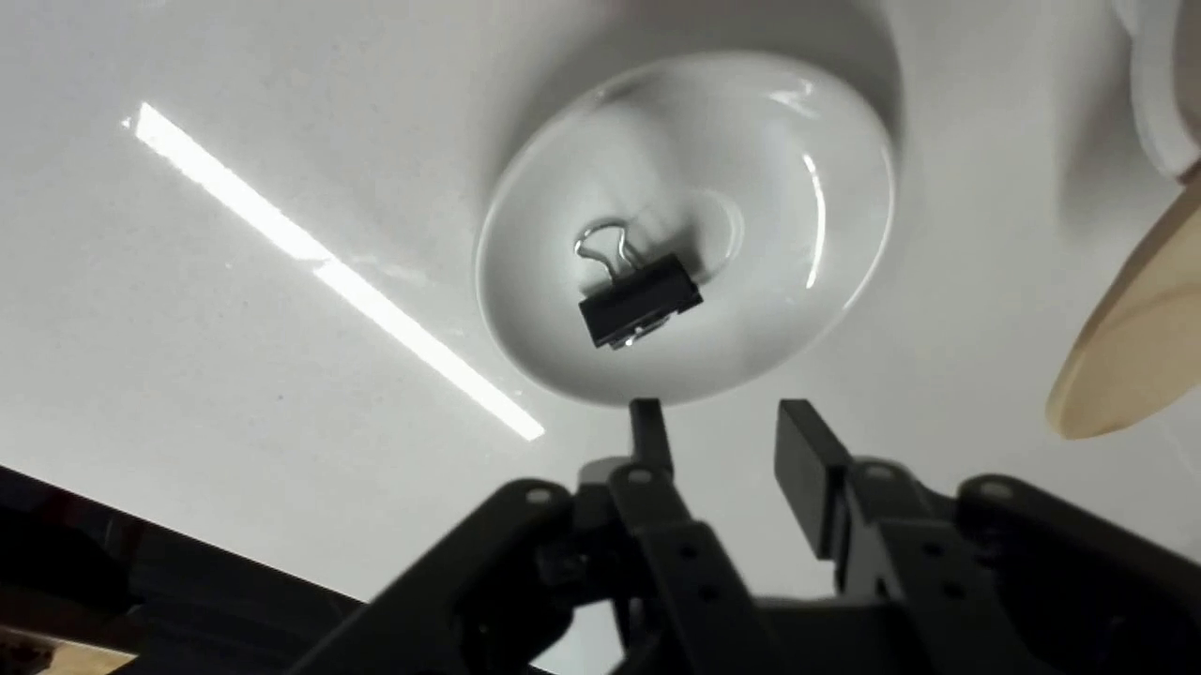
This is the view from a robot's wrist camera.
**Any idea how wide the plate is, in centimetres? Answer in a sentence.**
Width-wise, the plate comes in at 11.5 cm.

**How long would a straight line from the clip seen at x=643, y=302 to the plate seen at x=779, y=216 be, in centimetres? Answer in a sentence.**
The distance from the clip to the plate is 4.7 cm.

